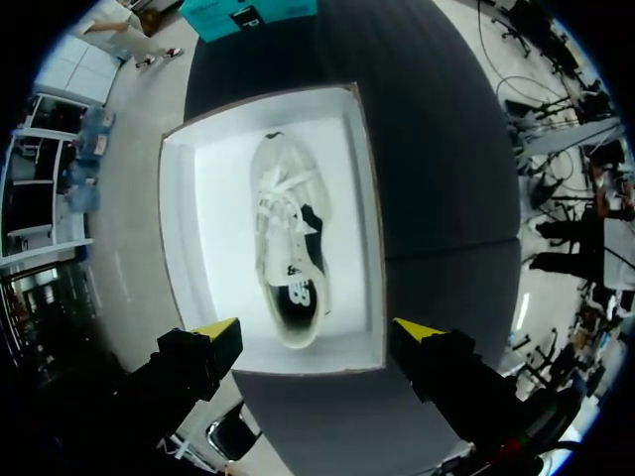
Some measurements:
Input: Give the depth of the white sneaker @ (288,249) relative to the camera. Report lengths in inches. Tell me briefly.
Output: Close to 9.4 inches.
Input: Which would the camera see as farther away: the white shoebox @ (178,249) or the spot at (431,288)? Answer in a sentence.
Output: The spot at (431,288) is further.
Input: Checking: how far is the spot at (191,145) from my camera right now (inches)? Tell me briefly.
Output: About 11.5 inches from the camera.
